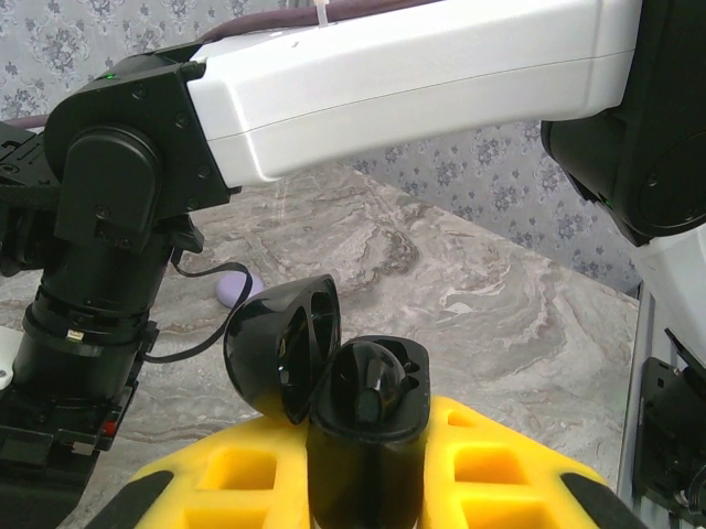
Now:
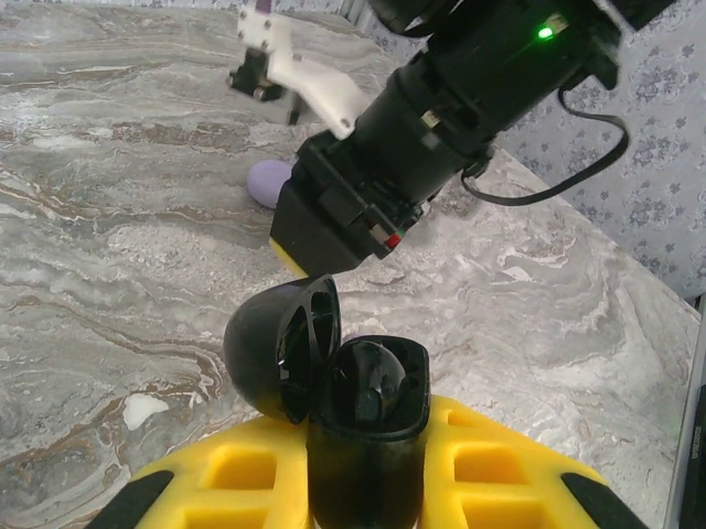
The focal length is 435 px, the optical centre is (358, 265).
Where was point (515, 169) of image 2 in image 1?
[447, 220]
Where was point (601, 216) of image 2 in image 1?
[536, 238]
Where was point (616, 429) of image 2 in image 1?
[564, 416]
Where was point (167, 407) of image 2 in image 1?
hidden
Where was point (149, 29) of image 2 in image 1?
hidden
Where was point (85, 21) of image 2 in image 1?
hidden
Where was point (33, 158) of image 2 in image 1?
hidden
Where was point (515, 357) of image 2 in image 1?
[464, 377]
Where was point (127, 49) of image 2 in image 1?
hidden
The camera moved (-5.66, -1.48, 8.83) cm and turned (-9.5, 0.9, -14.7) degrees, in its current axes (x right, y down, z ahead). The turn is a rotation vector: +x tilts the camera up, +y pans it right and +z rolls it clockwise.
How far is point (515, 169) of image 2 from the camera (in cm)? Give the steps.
Match in image 1: (447, 220)
Lens distortion: small
Corrected for the turn = (447, 220) rotated by (9.5, -0.9, 14.7) degrees = (460, 170)
Parallax in x = 460 - 515 = -55 px
Pixels from centre = 460 - 358 = 102 px
Depth = (focal length * move right - pixels from centre * move ahead) / parallax = (435 * (-5.66) - 102 * 8.83) / (-55) = (-2462.1 - 900.66) / (-55) = -3362.76 / (-55) = 61.1 cm
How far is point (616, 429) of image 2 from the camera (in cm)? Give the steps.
Match in image 1: (564, 416)
Lens distortion: small
Corrected for the turn = (564, 416) rotated by (9.5, -0.9, 14.7) degrees = (512, 382)
Parallax in x = 512 - 616 = -104 px
Pixels from centre = 512 - 358 = 154 px
Depth = (focal length * move right - pixels from centre * move ahead) / parallax = (435 * (-5.66) - 154 * 8.83) / (-104) = (-2462.1 - 1359.82) / (-104) = -3821.92 / (-104) = 36.7 cm
